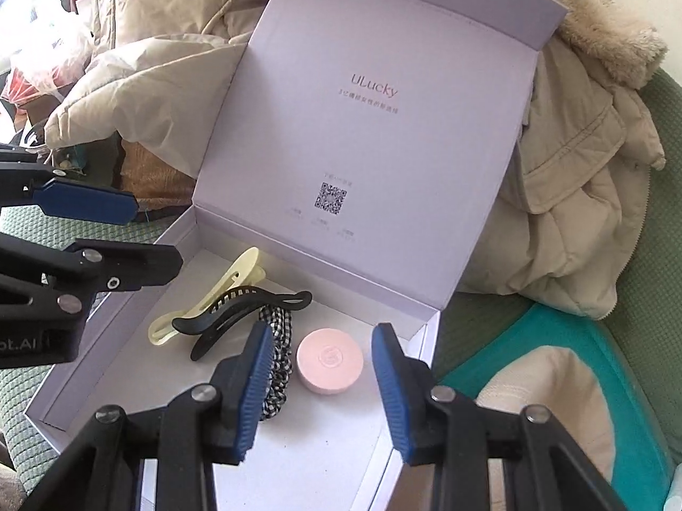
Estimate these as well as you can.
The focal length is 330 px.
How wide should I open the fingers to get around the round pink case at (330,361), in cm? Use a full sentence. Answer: The round pink case at (330,361) measures 5 centimeters across.
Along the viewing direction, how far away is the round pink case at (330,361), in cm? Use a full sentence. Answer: The camera sees the round pink case at (330,361) at a depth of 23 centimeters.
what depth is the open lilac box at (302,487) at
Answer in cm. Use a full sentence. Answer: From the lens, the open lilac box at (302,487) is about 18 centimeters away.
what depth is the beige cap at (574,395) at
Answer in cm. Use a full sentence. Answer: From where the picture was taken, the beige cap at (574,395) is about 21 centimeters away.
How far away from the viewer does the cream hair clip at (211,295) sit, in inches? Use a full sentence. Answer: The cream hair clip at (211,295) lies at roughly 10 inches from the camera.
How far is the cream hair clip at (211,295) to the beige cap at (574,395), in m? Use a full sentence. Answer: The direct distance between the cream hair clip at (211,295) and the beige cap at (574,395) works out to 0.34 meters.
